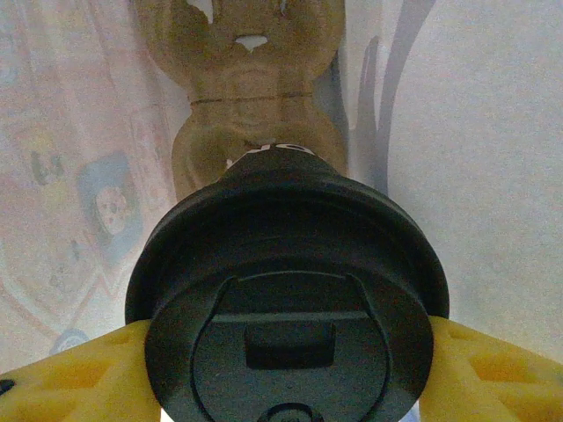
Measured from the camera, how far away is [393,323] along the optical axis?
0.073m

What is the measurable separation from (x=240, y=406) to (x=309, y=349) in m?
0.022

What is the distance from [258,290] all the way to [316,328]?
1.6cm

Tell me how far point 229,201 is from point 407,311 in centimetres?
4.6

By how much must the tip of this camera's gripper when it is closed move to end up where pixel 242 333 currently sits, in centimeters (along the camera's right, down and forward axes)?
(-1.0, -1.0, -2.1)

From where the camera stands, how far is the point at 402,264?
8.1 centimetres

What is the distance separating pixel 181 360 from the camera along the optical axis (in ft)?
0.243

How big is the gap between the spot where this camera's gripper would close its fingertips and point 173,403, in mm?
31

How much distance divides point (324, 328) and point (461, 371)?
0.091ft

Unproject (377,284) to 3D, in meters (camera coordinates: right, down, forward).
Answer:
(0.019, 0.015, 0.069)

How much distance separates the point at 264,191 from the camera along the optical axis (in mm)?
78

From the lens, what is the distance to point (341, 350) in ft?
0.242

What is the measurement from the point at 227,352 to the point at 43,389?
3.5cm

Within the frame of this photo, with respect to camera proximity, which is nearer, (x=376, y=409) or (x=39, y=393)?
(x=39, y=393)

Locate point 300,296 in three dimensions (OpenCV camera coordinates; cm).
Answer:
(0.4, 1.7, 6.9)

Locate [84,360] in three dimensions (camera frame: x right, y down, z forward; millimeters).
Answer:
(-42, 32, 72)

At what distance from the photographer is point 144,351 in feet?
0.262

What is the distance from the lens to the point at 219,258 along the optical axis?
0.071 m

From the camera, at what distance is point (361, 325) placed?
7.2 cm

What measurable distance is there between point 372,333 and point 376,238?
0.070 feet

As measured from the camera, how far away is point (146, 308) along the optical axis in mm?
89

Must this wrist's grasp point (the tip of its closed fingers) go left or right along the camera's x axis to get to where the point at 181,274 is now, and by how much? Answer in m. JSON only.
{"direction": "left", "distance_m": 0.023}
